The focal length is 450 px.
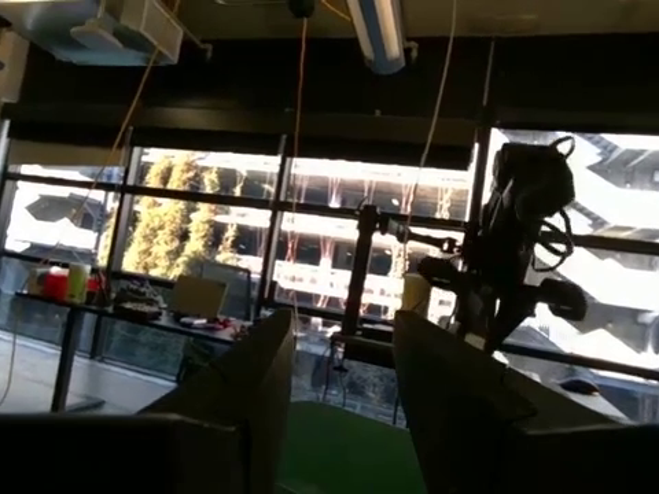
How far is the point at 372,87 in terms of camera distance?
10.597 feet

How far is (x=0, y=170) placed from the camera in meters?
3.790

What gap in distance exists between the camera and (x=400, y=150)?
3.257 m

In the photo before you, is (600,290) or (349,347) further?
(600,290)

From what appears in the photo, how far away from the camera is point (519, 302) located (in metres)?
0.505

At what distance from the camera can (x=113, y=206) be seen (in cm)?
365.8

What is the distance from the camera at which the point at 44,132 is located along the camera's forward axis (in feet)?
12.519

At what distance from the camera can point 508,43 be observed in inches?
120.92

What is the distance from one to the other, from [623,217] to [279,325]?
339.5 cm

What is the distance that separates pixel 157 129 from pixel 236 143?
28.93 inches

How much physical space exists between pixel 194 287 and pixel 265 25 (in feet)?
6.540

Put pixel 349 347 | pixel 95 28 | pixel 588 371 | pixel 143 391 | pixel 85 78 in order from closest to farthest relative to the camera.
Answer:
pixel 349 347, pixel 95 28, pixel 588 371, pixel 143 391, pixel 85 78

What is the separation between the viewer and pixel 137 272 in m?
3.592

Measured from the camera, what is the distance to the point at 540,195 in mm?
478

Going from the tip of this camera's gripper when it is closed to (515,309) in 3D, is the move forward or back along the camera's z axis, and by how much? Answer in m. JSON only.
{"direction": "forward", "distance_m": 0.397}

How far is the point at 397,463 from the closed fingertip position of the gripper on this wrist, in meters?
0.548

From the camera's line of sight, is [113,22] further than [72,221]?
No

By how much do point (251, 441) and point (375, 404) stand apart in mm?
3154

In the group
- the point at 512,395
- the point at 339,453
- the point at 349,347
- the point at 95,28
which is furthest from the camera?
the point at 95,28

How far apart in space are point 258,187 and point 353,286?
2.279m

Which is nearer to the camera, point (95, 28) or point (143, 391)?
point (95, 28)

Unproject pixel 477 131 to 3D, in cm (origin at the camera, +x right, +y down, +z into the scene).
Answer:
(99.0, -78.4, 308.0)

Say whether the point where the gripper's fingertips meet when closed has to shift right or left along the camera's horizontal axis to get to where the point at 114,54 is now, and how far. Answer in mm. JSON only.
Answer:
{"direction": "left", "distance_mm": 1479}

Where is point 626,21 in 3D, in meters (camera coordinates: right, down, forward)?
(1.800, -1.373, 2.818)

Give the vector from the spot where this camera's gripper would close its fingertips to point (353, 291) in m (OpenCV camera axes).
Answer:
(0.066, 0.114, 1.230)

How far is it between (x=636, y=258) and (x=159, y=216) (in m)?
3.411

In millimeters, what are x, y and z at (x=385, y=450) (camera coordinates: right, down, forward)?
(72, 270, 591)
